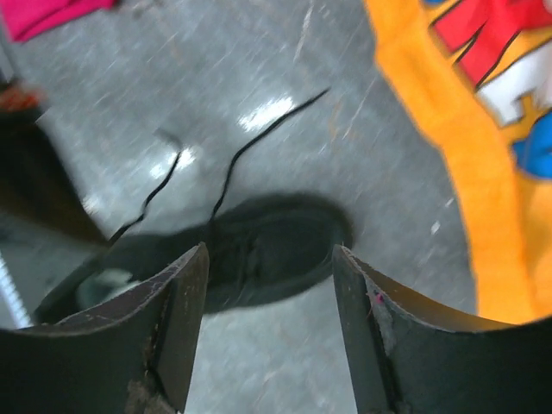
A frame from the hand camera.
Operator: Range to the point at 44,53?
Robot: 0.37 metres.
Operator: Range to the point at 29,14?
Robot: 0.36 metres.
Operator: Range to the point at 235,290?
Robot: 0.28 metres.
Operator: Range to the point at 445,274?
Robot: 0.32 metres.
Operator: Range to the point at 333,100?
Robot: 0.33 metres.
Operator: Range to the point at 316,56?
Robot: 0.32 metres.
Operator: How far into the scene is the point at 533,258, counting from the camera?
Robot: 0.26 metres.
